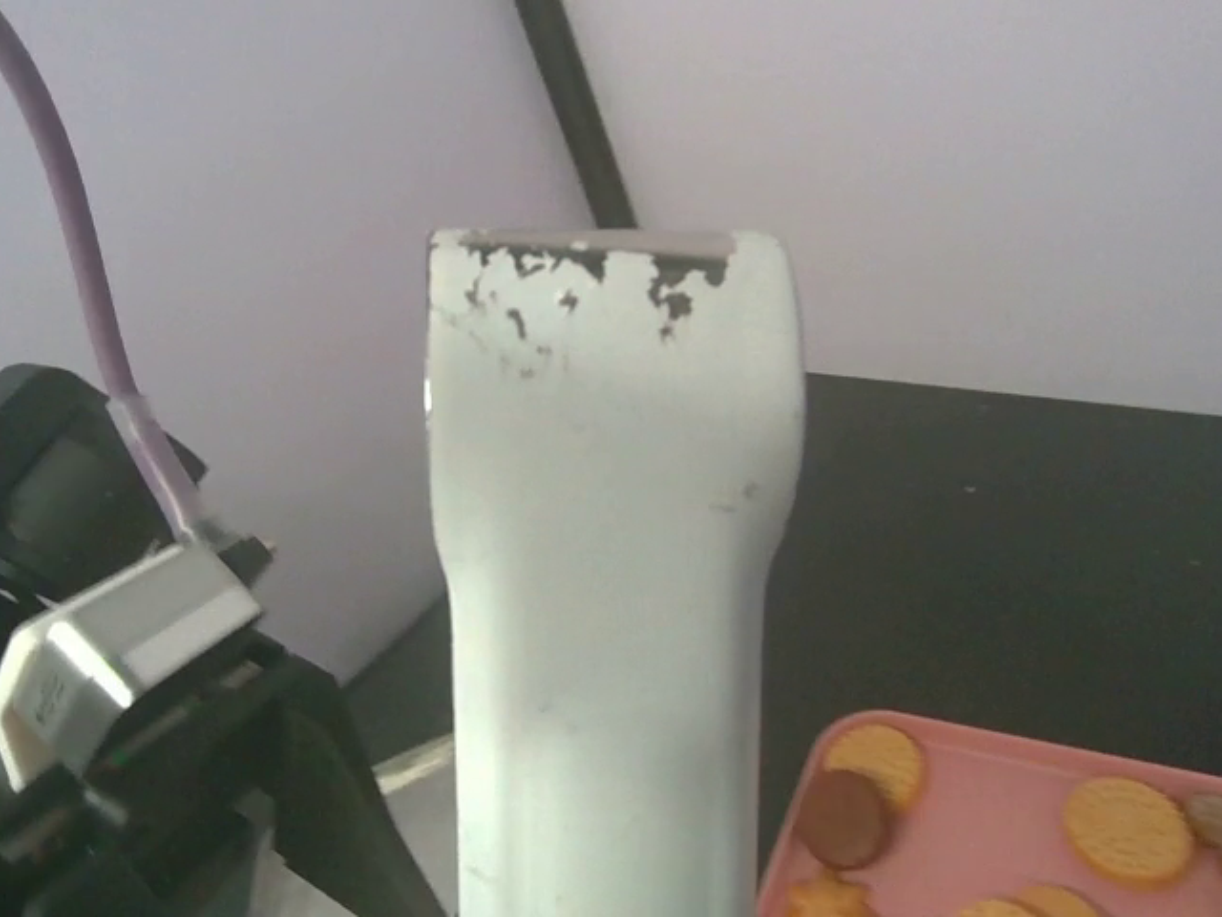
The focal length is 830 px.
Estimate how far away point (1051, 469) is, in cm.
54.9
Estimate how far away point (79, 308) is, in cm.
51.9
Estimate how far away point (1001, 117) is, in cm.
53.7
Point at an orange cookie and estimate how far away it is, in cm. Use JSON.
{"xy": [1127, 826], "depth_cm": 34.5}
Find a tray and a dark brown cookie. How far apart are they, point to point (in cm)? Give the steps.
Tray: pixel (980, 845), depth ≈ 37.0 cm
Dark brown cookie: pixel (846, 822), depth ≈ 37.7 cm
Gap in the image plane ≈ 5.9 cm
Depth gap = 37.7 − 37.0 = 0.7 cm
Straight-line distance = √(gap in the image plane² + depth gap²) = √(5.9² + 0.7²) = 5.9 cm
